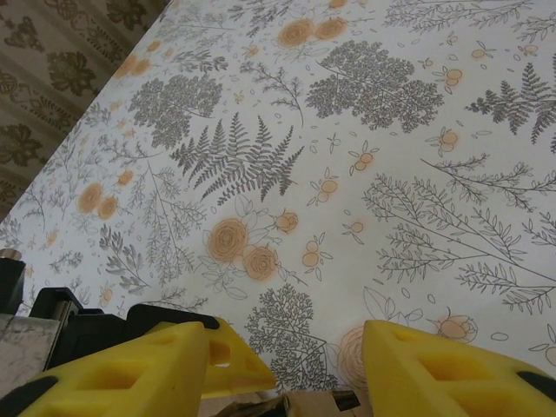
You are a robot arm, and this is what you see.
3D distance between the surface at column 333, row 158 and the surface at column 360, row 187: 3.8 centimetres.
shallower of the surface at column 67, row 372 and the surface at column 495, row 203: The surface at column 67, row 372.
the surface at column 59, row 142 distance to camera: 55.4 centimetres.
depth of the surface at column 360, row 187: 26.3 centimetres.
straight-line distance the surface at column 219, row 339 to the surface at column 67, row 372: 8.9 centimetres.
camera depth of the surface at column 333, row 158: 28.4 centimetres.
closest between the surface at column 219, row 339 and the surface at column 115, row 62: The surface at column 219, row 339.
3D distance between the surface at column 59, row 142 and the surface at column 115, row 62: 16.3 centimetres.
